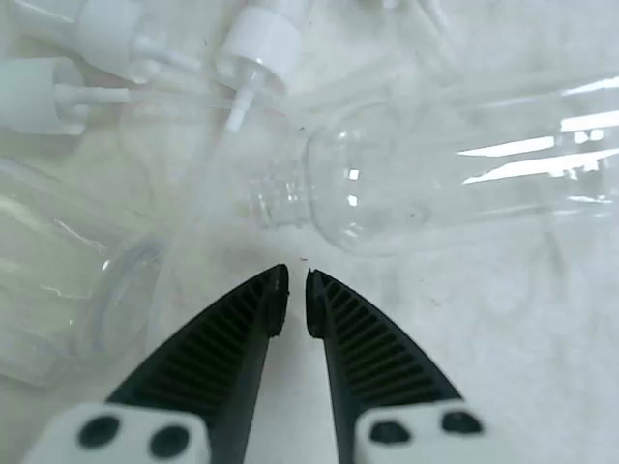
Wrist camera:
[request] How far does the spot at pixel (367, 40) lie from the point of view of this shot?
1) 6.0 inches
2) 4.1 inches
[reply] 1
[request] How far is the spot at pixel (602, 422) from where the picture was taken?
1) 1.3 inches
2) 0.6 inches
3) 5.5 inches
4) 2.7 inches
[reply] 3
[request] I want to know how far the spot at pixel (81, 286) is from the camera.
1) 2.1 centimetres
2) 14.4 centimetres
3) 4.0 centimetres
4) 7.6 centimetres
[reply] 2
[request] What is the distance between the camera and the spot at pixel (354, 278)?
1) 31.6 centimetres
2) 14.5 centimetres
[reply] 2
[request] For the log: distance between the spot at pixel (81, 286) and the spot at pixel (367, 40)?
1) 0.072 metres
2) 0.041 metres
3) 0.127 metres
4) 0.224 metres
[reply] 3
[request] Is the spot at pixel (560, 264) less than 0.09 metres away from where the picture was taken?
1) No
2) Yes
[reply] 1
